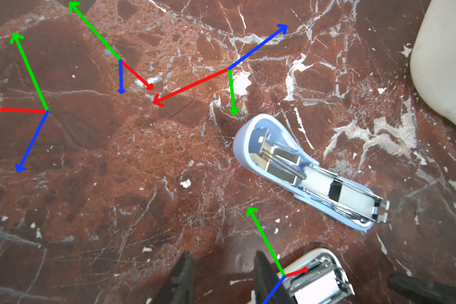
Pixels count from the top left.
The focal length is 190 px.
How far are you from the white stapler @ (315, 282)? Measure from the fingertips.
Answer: 6.5 cm
